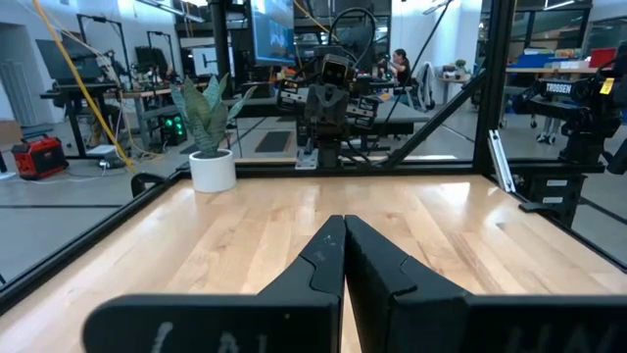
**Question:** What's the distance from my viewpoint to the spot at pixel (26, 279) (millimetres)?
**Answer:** About 390 mm from the camera.

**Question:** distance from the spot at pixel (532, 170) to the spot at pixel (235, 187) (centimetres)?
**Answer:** Close to 69.8 cm.

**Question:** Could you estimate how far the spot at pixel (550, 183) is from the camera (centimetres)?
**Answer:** I'd say 74.9 cm.

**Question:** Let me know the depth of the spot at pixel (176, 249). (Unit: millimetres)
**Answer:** Estimated at 478 mm.

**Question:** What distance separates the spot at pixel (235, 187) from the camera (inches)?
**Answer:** It's about 28.7 in away.

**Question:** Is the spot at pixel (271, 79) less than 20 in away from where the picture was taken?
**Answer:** No.

